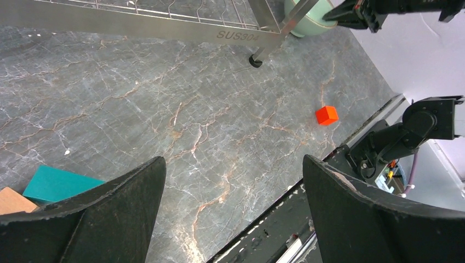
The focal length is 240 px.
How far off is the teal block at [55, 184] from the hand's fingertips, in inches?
5.7 in

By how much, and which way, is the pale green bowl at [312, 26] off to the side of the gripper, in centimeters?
15.5 cm to the right

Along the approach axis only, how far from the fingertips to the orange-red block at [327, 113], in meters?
0.202 m

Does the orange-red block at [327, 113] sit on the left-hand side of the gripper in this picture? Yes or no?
no

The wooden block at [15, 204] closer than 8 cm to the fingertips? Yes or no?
no

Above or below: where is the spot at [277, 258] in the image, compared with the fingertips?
below

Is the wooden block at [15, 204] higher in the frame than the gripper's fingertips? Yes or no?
no

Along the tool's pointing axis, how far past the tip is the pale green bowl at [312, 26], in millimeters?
376 mm

